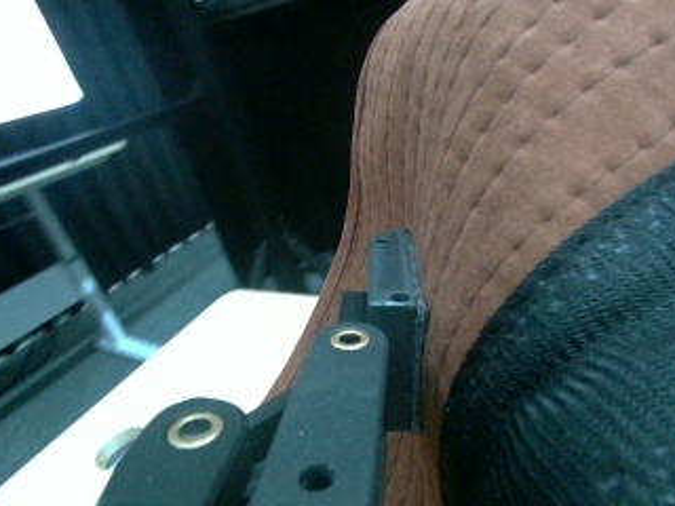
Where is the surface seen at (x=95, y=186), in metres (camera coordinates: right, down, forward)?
(-1.086, -0.301, 2.157)

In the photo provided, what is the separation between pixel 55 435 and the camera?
4.798ft

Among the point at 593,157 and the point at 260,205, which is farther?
the point at 260,205

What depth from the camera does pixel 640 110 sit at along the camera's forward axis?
0.059m

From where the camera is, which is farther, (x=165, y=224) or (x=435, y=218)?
(x=165, y=224)

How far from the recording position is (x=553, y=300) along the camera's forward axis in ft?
0.195

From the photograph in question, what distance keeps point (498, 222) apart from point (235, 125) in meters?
1.323

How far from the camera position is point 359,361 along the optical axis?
7.1 cm

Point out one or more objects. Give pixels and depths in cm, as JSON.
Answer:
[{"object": "quilted brown cloth", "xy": [517, 159], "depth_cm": 6.9}]

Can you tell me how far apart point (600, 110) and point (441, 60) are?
0.036 m

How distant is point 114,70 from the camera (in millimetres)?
1844

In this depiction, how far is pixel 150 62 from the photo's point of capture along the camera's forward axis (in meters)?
1.254

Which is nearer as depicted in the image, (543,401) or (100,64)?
(543,401)

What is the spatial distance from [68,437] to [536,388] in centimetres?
53.1

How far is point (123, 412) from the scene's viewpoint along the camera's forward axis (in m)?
0.484

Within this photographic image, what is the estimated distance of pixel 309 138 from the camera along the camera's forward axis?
137.1cm

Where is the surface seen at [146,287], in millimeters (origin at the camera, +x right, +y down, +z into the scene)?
(-900, 165, 2249)

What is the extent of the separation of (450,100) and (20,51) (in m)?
1.471
